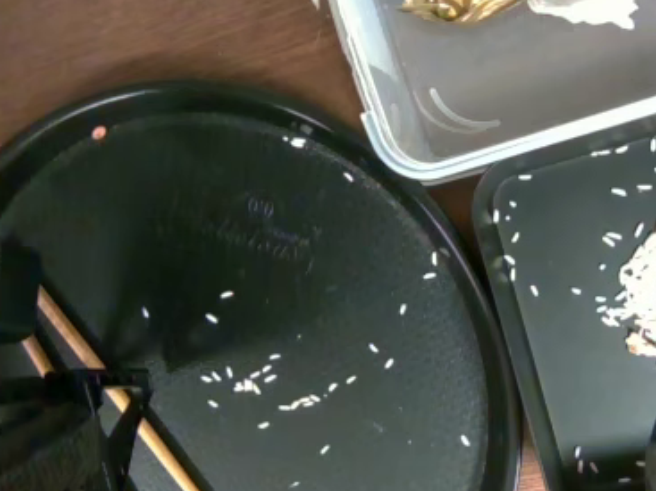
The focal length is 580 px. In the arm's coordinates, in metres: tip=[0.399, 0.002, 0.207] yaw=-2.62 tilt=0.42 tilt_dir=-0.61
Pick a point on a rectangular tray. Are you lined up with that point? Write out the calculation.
Rectangular tray: at (478, 91)
Going straight down, the gripper lands at: (446, 271)
Error right in the picture ≈ 0.016 m
Error up in the picture ≈ 0.091 m
Picture right, in the arm's axes = (cos(yaw), sin(yaw)) = (cos(-2.62), sin(-2.62)) = (-0.867, -0.498)
Picture up, in the arm's axes = (-sin(yaw), cos(yaw)) = (0.498, -0.867)
Move = error right × picture right + error up × picture up = 0.016 × (-0.867, -0.498) + 0.091 × (0.498, -0.867) = (0.031, -0.087) m
Target = tip + move = (0.399, 0.002) + (0.031, -0.087) = (0.430, -0.085) m
Length of the move = √(0.031² + (-0.087)²) = 0.092 m
Lined up (within 0.02 m)? 0.092 ≥ 0.02, so no
